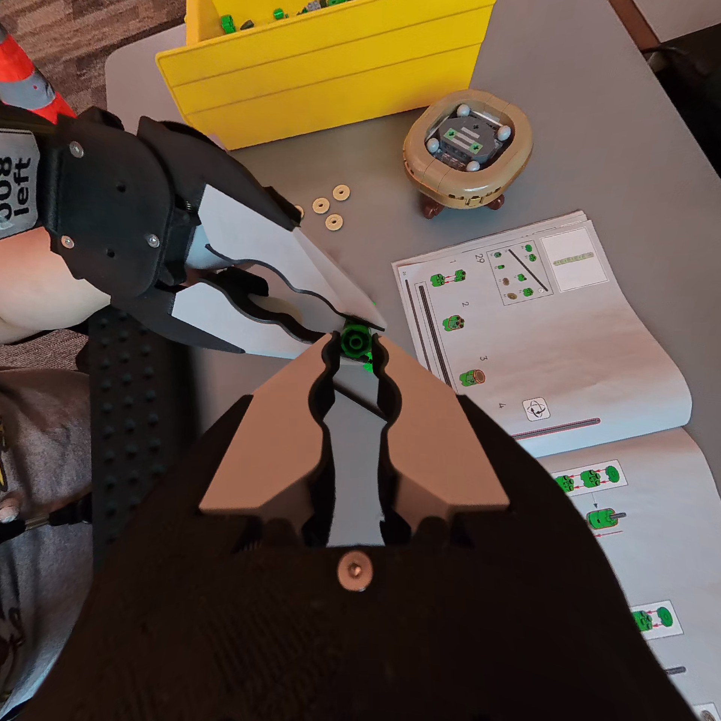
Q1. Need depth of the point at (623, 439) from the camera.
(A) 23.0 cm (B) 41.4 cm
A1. A

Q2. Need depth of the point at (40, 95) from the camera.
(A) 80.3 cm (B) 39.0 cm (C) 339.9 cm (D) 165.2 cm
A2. A

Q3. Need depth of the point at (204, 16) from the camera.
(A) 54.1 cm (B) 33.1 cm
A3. B

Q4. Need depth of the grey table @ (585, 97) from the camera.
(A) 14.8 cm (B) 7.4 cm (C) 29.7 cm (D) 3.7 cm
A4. C

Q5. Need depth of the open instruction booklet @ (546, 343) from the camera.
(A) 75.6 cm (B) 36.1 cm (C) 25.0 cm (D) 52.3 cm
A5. C

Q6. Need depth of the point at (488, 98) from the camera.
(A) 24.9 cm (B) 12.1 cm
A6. A

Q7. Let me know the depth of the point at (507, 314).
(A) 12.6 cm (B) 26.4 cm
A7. B

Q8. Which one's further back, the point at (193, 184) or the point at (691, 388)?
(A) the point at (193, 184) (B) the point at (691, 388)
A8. B

